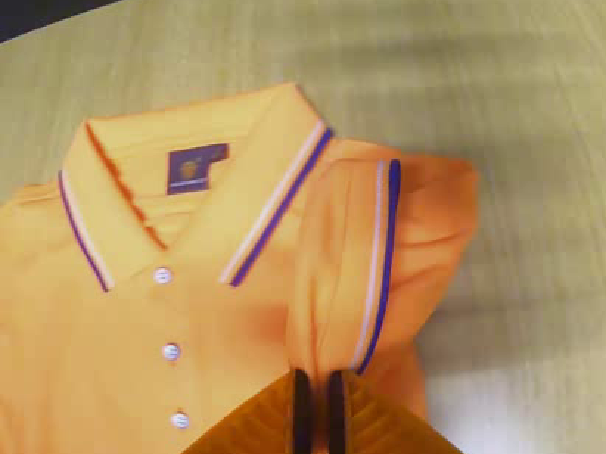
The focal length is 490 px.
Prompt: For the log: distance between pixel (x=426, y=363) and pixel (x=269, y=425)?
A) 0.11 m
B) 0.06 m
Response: A)

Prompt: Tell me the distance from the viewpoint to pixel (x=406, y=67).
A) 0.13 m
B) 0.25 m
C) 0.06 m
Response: B)

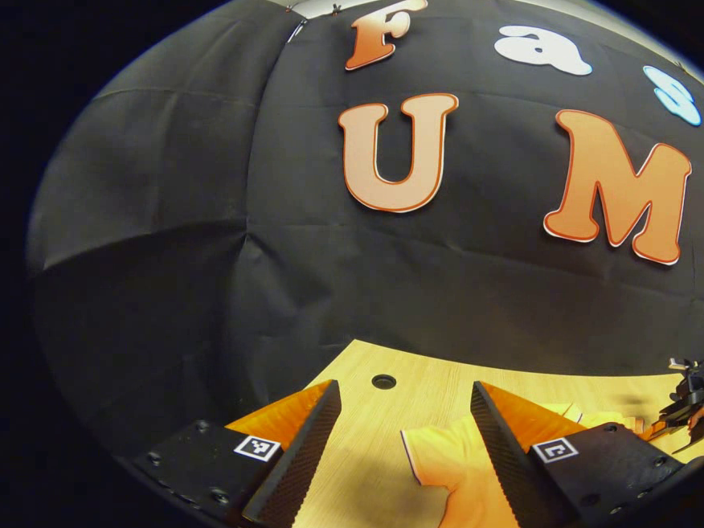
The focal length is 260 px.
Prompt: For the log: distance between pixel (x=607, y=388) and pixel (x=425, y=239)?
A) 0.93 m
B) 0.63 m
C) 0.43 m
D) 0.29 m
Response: B)

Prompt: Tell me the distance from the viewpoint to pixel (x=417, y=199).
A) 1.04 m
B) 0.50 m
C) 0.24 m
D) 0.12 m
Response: B)

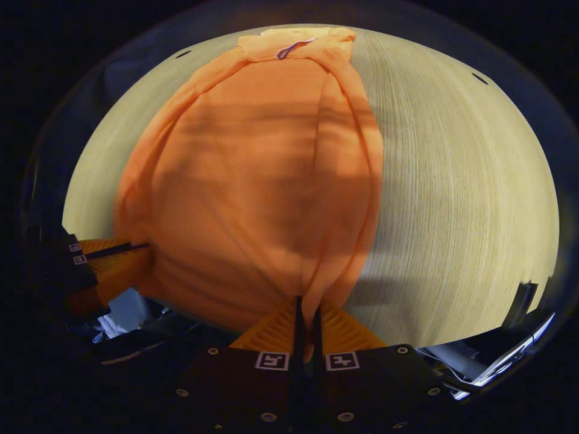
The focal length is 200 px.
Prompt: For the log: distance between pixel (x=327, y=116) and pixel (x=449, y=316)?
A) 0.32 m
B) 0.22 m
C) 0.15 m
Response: B)

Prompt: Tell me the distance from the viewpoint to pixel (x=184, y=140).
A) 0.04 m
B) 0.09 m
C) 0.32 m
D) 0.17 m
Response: D)

